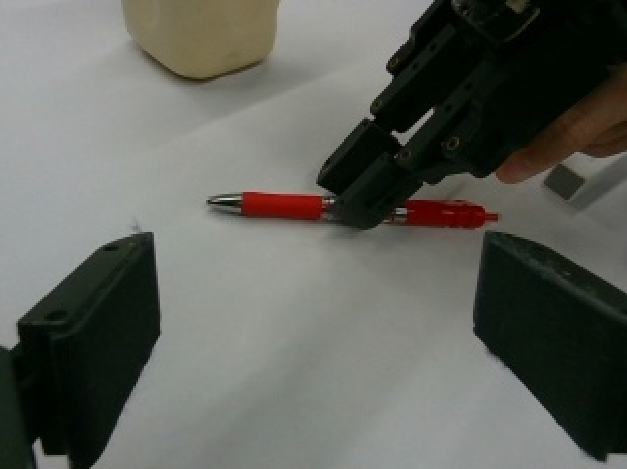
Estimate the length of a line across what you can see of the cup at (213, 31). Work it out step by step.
Actual size ≈ 9.7 cm
Edge pixels: (128, 31), (276, 31)
Size in the image = 276 - 128 = 148 px
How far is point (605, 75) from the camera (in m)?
0.146
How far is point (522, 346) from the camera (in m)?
0.085
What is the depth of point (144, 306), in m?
0.090
